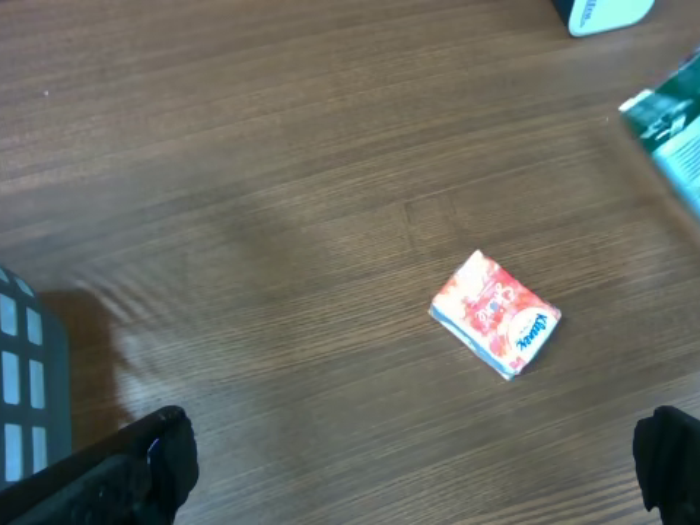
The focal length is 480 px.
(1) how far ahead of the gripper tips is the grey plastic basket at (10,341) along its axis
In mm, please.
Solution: Roughly 137 mm
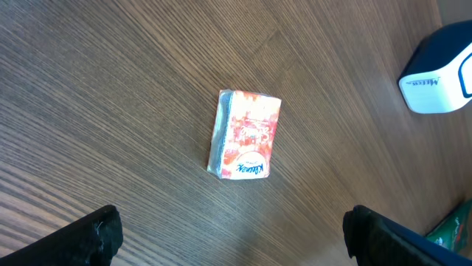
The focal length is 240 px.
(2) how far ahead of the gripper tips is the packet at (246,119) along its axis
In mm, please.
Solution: Roughly 114 mm
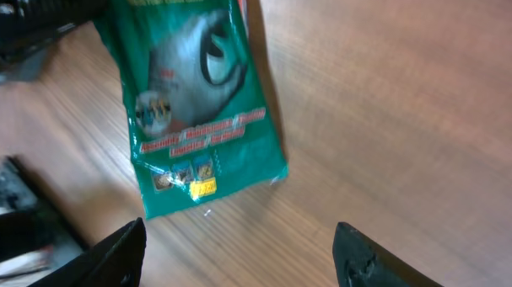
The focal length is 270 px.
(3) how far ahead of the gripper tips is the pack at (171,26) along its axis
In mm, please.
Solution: Roughly 175 mm
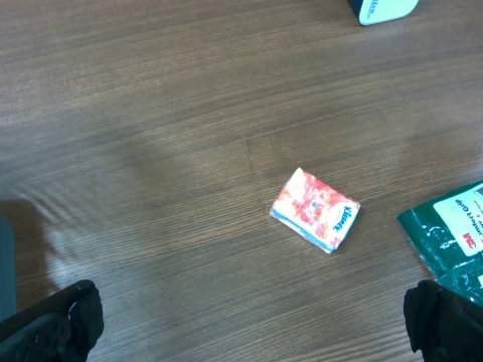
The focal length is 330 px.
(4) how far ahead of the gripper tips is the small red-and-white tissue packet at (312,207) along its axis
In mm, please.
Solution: Roughly 203 mm
